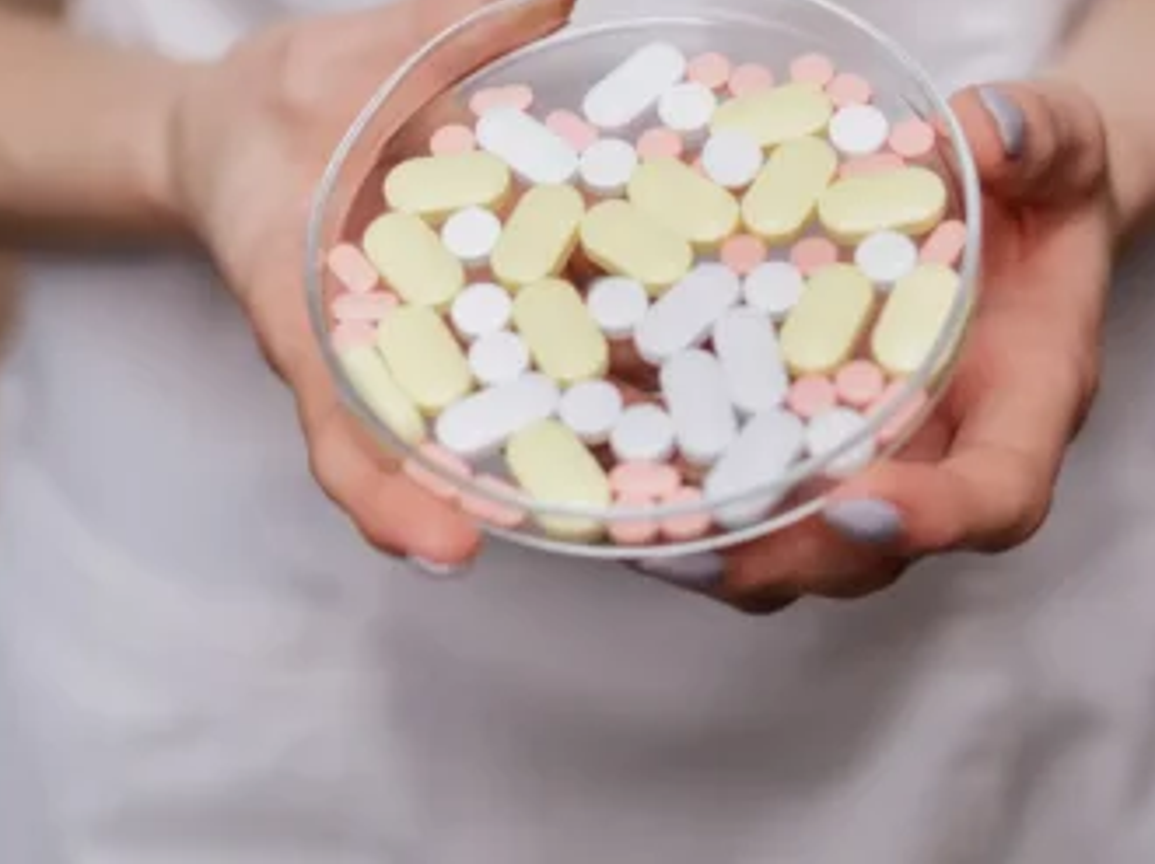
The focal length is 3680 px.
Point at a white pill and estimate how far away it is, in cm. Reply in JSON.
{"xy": [495, 414], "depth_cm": 53.5}
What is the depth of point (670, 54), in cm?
57.3
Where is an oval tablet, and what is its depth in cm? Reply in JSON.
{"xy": [446, 183], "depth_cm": 55.9}
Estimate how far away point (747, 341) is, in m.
0.545
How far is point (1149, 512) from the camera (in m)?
0.621
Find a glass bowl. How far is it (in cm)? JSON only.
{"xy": [558, 75], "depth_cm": 57.5}
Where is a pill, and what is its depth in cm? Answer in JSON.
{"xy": [883, 204], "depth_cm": 55.0}
